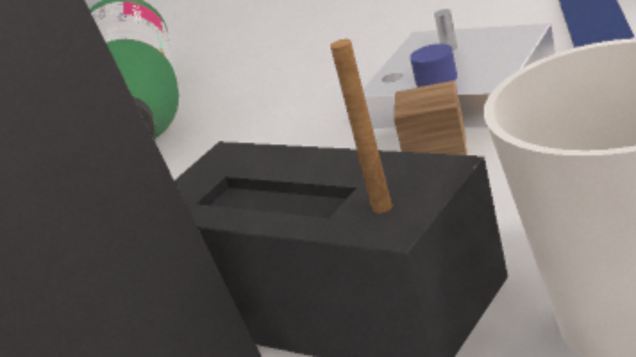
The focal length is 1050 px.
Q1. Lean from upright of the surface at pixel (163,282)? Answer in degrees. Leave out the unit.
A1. 13

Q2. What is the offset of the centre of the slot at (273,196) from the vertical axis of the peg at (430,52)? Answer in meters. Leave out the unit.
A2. 0.18

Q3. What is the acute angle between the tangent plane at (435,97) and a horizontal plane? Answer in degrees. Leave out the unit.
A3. 0

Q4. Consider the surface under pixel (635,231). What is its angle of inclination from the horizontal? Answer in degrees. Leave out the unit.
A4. 83

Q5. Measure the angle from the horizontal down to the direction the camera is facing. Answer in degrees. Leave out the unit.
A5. 27

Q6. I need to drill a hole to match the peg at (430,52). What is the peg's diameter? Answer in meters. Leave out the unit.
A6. 0.02

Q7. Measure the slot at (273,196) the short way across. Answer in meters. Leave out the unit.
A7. 0.02

